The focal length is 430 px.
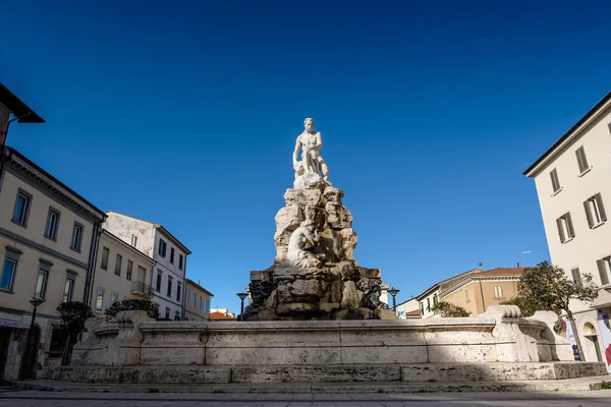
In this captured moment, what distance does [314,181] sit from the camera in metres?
14.8

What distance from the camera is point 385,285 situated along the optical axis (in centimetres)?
1906

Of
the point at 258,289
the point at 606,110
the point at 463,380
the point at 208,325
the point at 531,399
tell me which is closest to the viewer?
the point at 531,399

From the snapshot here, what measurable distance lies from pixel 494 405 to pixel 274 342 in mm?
4464

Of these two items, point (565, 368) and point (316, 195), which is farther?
point (316, 195)

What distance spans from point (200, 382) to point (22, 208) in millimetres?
19235

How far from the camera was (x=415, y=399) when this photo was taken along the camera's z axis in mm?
5969

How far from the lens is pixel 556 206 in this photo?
27609 millimetres

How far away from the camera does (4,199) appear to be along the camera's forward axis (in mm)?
20172

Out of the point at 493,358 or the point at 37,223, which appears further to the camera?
the point at 37,223

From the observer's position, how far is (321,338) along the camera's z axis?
28.3 feet

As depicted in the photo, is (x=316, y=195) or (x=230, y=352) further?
(x=316, y=195)

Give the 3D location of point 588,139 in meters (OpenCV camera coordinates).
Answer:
(15.73, -3.54, 23.97)

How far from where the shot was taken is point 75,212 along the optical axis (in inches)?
1057

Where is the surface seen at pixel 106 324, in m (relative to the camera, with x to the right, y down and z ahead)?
(-4.54, 2.75, 9.82)

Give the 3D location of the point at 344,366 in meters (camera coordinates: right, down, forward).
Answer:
(0.72, 2.98, 7.86)

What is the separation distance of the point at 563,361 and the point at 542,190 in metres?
24.2

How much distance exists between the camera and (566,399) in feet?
19.0

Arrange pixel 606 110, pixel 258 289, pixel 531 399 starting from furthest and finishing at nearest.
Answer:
pixel 606 110
pixel 258 289
pixel 531 399

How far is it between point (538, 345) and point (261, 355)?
5.51 meters

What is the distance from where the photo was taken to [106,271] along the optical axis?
30.6m

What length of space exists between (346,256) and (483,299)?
33.4m

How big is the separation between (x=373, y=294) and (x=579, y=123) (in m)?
19.0
